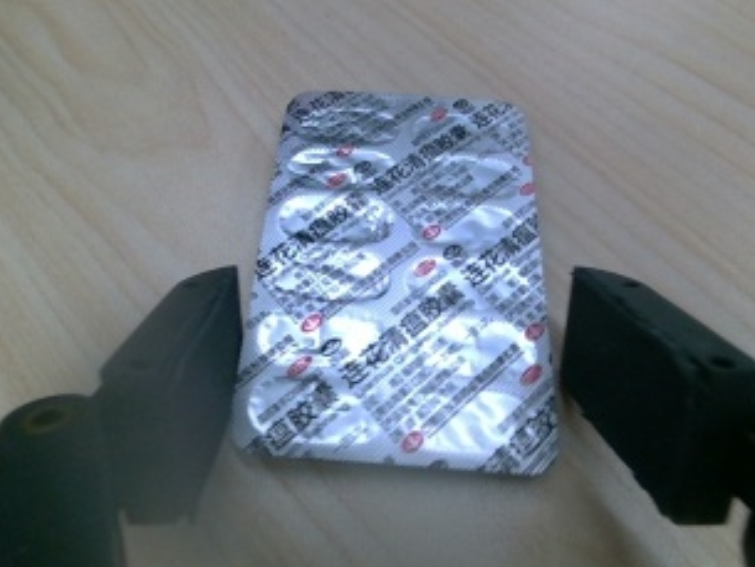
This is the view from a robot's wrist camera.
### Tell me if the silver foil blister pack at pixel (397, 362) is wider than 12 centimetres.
no

